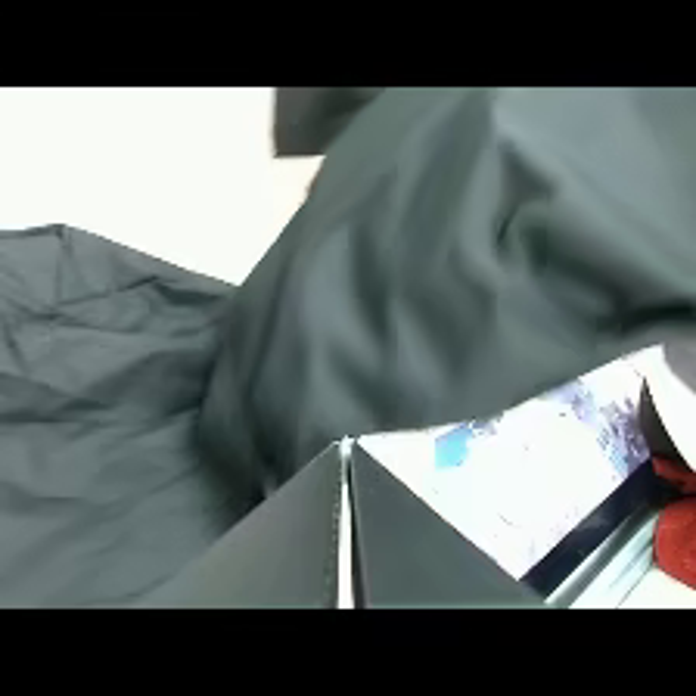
Quick one: depth of pixel 166,237? Give it in cm. Round it.
73
How far from the camera would you say pixel 113,389 is? Give it in cm. Round it.
61
how far apart pixel 147,302 and pixel 26,452
Give it in cm. Round it.
18
Looking at this photo, what's the depth of pixel 26,452? Give it in cm. Round it.
56
What's the camera depth reading for pixel 135,352? Give it in cm. Round it.
64
From the camera, how far is pixel 284,187? Give it in cm. Round it.
84
Compute the norm of the vector from pixel 113,389 to pixel 284,187. Give it in cm. Round it.
34
